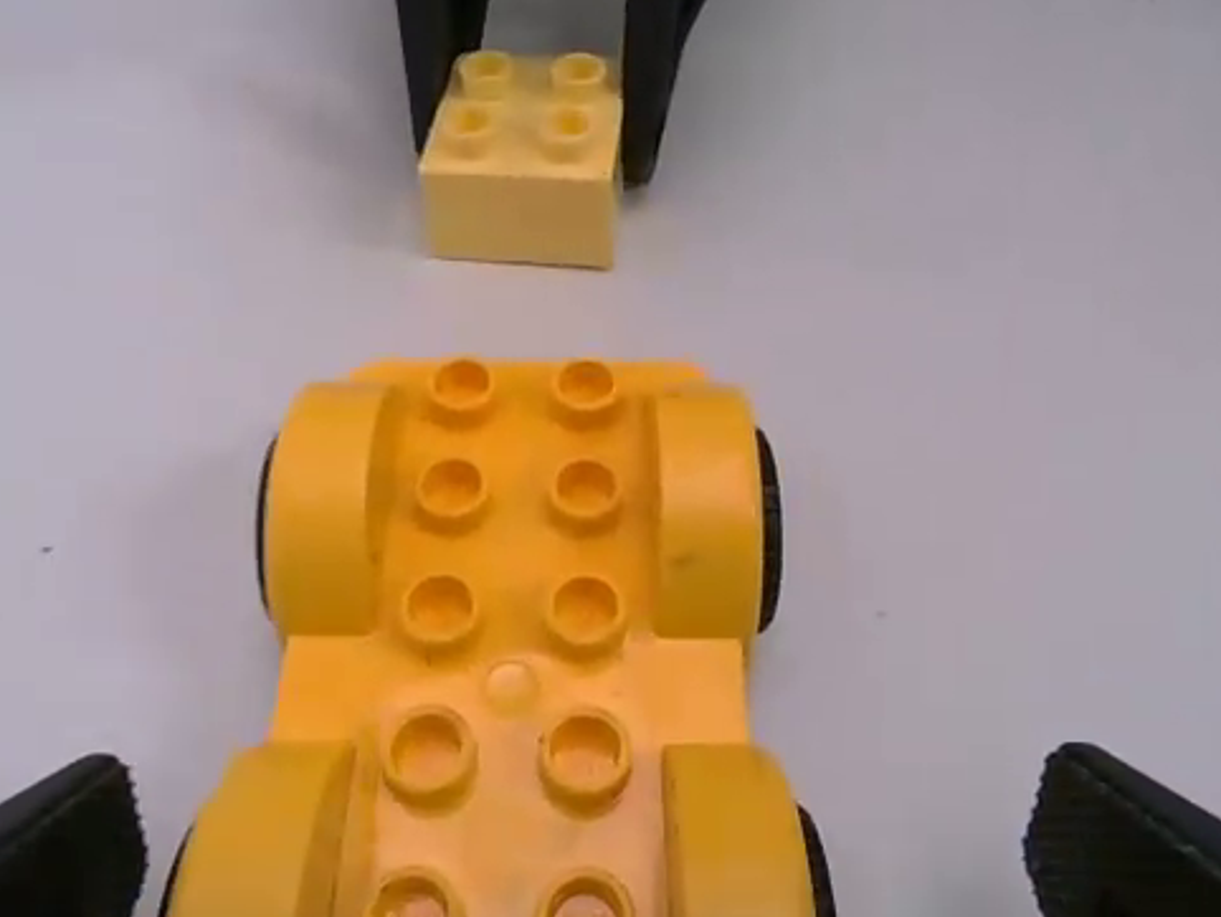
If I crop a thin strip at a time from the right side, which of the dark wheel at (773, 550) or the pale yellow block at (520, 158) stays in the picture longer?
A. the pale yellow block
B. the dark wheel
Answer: A. the pale yellow block
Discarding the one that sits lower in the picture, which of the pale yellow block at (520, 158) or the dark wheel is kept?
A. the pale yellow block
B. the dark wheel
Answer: A. the pale yellow block
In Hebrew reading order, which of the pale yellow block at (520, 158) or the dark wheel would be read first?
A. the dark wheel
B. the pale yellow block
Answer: A. the dark wheel
